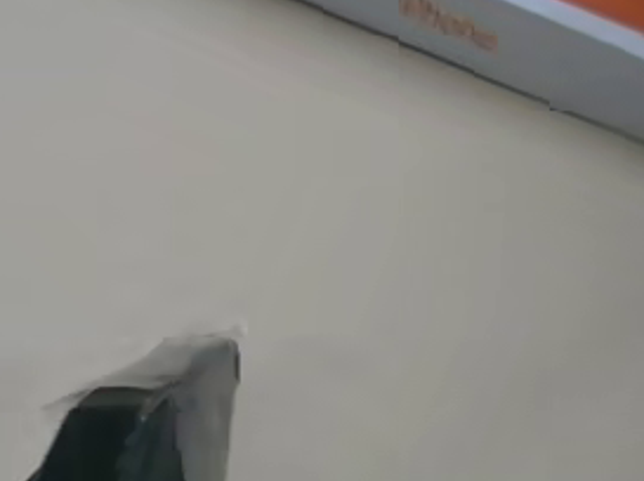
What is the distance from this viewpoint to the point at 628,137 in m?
0.252

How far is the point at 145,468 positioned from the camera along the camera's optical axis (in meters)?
0.072

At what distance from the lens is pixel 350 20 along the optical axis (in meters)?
0.247

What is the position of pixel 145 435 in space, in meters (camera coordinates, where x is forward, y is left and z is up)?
(0.073, 0.014, -0.015)

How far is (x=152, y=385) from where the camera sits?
0.266 ft

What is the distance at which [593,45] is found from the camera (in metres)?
0.235

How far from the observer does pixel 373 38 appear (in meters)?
0.246

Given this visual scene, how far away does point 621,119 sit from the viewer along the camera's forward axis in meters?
0.249

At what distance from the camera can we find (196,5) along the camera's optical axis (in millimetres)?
236

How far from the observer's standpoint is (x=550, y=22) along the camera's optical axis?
23.3 cm
